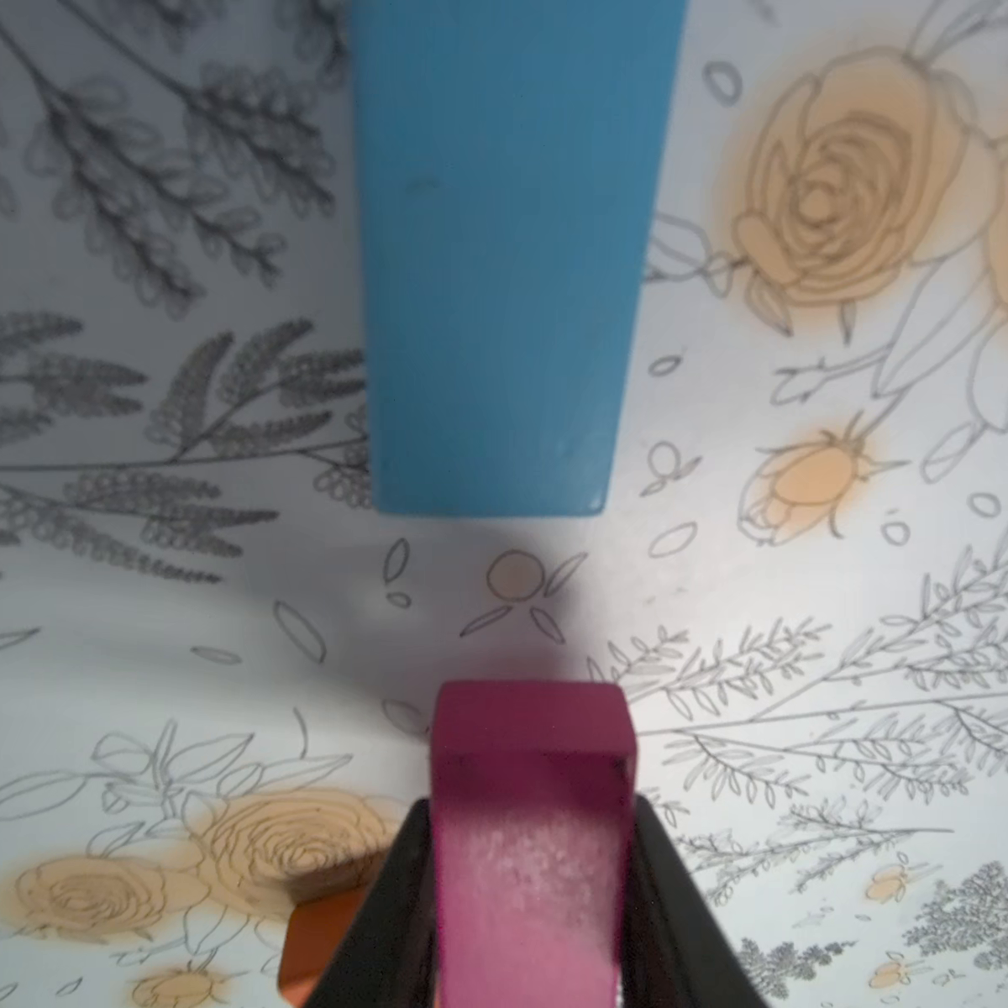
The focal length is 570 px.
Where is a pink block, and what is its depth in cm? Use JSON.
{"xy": [532, 747], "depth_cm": 7.5}
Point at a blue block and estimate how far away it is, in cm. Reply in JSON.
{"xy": [510, 96], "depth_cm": 4.9}
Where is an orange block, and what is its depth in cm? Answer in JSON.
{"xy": [320, 921], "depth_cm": 12.0}
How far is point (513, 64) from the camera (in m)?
0.048
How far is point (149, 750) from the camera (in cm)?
9.7
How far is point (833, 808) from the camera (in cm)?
13.3
